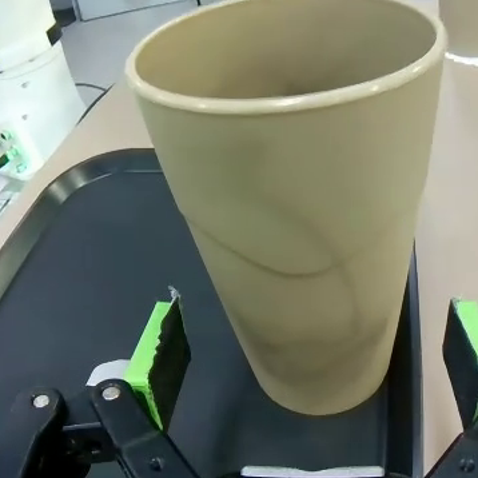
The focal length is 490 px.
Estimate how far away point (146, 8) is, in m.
3.856
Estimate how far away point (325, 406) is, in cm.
19.0
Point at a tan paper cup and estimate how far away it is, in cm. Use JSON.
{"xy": [287, 104], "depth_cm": 9.2}
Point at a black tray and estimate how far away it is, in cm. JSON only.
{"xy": [62, 302], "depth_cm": 25.7}
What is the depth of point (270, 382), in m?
0.188
